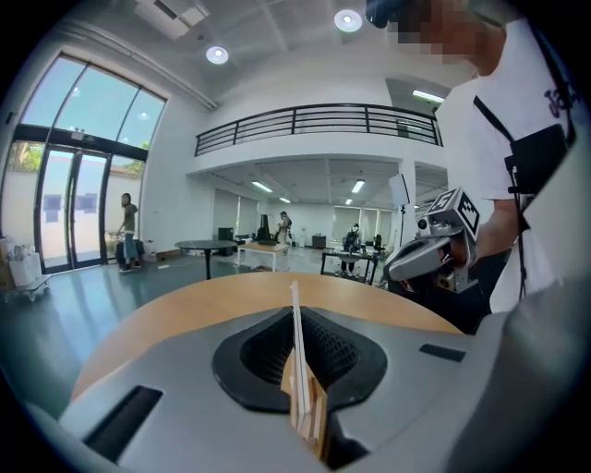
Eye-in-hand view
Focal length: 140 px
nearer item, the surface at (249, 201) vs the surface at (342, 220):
surface at (342, 220)
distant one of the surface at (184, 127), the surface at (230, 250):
surface at (230, 250)
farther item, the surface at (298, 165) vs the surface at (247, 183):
surface at (247, 183)
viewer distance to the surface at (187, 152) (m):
3.01
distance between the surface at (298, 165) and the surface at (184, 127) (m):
3.46
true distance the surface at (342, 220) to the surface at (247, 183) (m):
3.86
